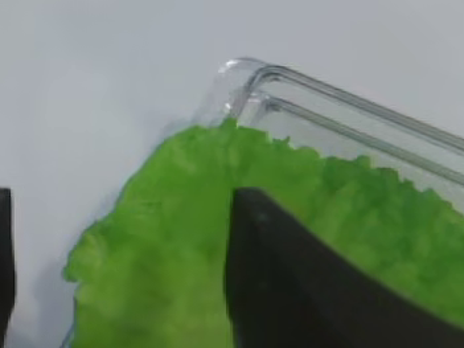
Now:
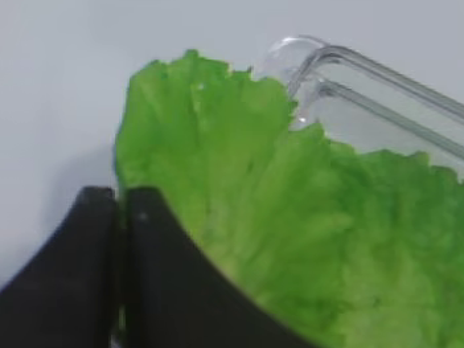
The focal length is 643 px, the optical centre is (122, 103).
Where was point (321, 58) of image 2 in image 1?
[263, 77]
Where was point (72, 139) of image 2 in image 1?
[42, 169]
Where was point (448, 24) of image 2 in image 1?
[385, 36]
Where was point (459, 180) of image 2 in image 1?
[401, 179]
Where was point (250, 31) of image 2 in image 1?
[204, 54]
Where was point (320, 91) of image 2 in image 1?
[267, 107]
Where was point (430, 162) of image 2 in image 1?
[372, 164]
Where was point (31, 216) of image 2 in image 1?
hidden
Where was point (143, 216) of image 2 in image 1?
on the gripper
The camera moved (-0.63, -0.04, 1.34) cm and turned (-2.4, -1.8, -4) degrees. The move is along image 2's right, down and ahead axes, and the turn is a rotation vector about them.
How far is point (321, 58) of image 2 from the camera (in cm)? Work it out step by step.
In image 1: (263, 77)
Lens distortion: small
Corrected for the turn = (263, 77) rotated by (2.4, 1.8, 4) degrees = (287, 60)
Parallax in x = 287 − 321 = -34 px
Pixels from centre = 287 − 122 = 165 px
Depth = (focal length × move right − pixels from centre × move ahead) / parallax = (643 × (-0.63) − 165 × 1.34) / (-34) = (-405.09 − 221.1) / (-34) = -626.19 / (-34) = 18.4 cm
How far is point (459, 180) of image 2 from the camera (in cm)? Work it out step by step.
In image 1: (401, 179)
Lens distortion: small
Corrected for the turn = (401, 179) rotated by (2.4, 1.8, 4) degrees = (419, 173)
Parallax in x = 419 − 459 = -40 px
Pixels from centre = 419 − 122 = 297 px
Depth = (focal length × move right − pixels from centre × move ahead) / parallax = (643 × (-0.63) − 297 × 1.34) / (-40) = (-405.09 − 397.98) / (-40) = -803.07 / (-40) = 20.1 cm
